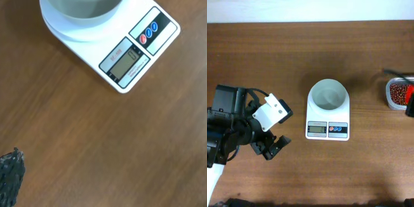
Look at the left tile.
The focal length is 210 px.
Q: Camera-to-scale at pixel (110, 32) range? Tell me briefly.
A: Estimated at 32.5 cm.
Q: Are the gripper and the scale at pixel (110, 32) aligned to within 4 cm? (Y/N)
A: Y
